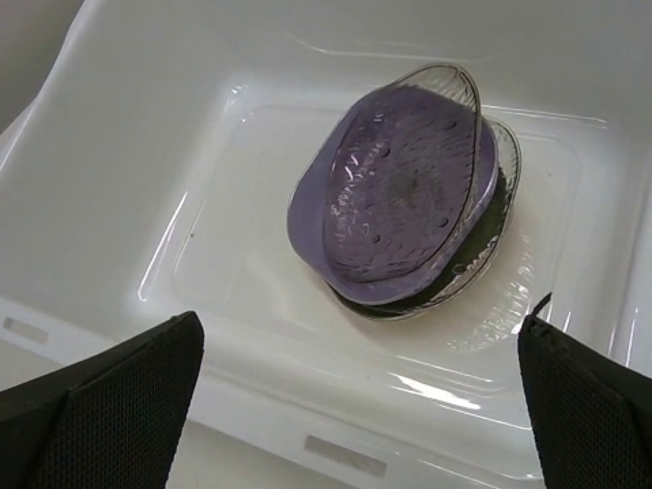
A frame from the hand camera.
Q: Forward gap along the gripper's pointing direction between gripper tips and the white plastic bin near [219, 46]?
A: 37.4 cm
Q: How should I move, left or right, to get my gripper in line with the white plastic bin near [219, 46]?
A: left
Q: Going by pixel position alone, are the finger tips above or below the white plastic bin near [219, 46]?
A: below
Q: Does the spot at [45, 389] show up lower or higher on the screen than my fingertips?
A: lower
